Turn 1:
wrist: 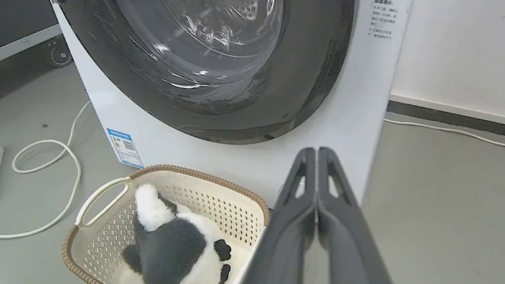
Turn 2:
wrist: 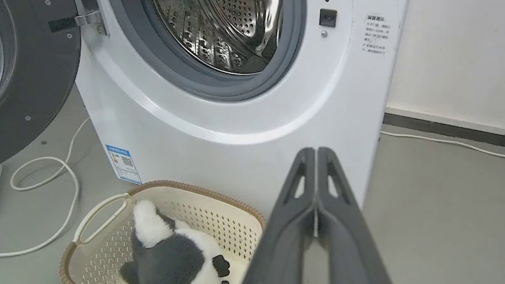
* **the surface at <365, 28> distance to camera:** 14.3 in.
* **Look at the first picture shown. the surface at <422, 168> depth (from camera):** 31.1 in.
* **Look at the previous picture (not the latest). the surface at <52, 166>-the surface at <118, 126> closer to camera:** The surface at <118, 126>.
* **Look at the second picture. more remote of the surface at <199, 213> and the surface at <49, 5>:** The surface at <199, 213>.
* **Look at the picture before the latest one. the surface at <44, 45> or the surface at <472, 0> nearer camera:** The surface at <472, 0>.
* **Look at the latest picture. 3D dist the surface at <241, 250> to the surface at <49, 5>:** 20.7 in.
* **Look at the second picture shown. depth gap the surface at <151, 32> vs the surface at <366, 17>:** 9.1 in.
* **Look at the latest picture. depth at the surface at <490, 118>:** 32.6 in.
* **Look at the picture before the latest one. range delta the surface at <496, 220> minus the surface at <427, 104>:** -10.6 in.
